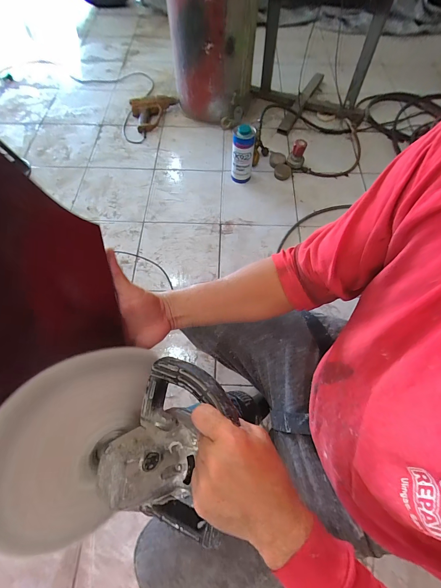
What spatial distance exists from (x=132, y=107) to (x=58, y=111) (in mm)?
370

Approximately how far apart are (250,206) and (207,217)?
0.582 feet

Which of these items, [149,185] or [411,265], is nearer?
[411,265]

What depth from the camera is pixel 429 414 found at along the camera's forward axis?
24.2 cm

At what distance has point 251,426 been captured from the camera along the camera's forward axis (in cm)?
30.7

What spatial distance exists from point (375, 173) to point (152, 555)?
1421 millimetres

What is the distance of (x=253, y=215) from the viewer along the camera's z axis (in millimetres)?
1083

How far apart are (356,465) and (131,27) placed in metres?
2.498

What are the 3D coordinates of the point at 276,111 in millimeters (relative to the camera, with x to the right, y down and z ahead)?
(280, -915, 1392)

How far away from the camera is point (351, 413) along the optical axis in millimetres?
358

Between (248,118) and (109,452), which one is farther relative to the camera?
(248,118)

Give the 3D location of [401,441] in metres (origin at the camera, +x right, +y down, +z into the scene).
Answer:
(0.176, 0.143, 0.268)

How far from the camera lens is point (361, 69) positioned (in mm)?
1299

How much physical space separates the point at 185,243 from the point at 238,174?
1.256 feet

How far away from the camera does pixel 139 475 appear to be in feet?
0.991

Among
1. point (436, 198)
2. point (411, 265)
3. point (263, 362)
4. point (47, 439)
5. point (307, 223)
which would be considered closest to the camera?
point (436, 198)

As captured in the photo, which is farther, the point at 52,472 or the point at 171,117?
the point at 171,117

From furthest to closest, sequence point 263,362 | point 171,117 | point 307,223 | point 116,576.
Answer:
1. point 171,117
2. point 307,223
3. point 116,576
4. point 263,362

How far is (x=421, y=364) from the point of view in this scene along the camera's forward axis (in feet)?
0.816

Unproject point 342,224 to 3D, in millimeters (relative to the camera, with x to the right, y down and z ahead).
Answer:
(149, -85, 339)

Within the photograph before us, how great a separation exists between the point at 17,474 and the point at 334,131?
5.313ft

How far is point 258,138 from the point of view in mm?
1226

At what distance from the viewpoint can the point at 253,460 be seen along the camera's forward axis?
263 mm
